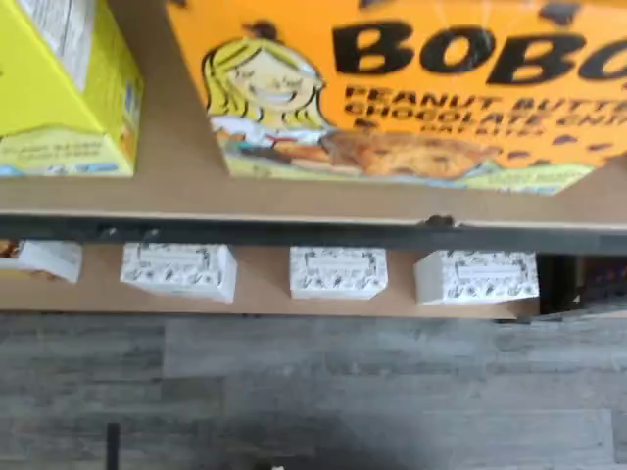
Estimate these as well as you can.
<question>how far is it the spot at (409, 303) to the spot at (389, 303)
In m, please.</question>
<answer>roughly 0.030 m</answer>
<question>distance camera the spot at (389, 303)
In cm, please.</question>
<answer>90.5 cm from the camera.</answer>
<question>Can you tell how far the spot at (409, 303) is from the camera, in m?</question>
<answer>Approximately 0.905 m.</answer>
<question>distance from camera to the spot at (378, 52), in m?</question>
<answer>Its depth is about 0.153 m.</answer>
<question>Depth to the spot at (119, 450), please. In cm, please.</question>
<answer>About 93.1 cm from the camera.</answer>
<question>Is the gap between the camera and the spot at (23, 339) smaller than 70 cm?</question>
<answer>No</answer>
